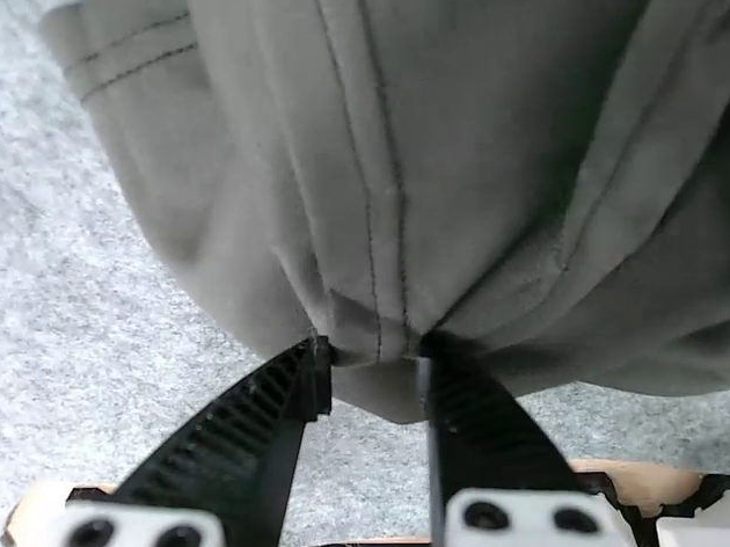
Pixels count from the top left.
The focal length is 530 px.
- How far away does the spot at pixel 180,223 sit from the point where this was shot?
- Roughly 0.150 m.
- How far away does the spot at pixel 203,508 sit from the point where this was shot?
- Roughly 0.080 m.
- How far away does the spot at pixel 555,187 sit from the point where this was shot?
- Roughly 0.123 m.
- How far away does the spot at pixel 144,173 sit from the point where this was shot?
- Roughly 0.145 m.
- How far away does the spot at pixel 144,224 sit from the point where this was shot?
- Roughly 0.151 m.
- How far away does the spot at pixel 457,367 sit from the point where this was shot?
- Roughly 0.115 m.
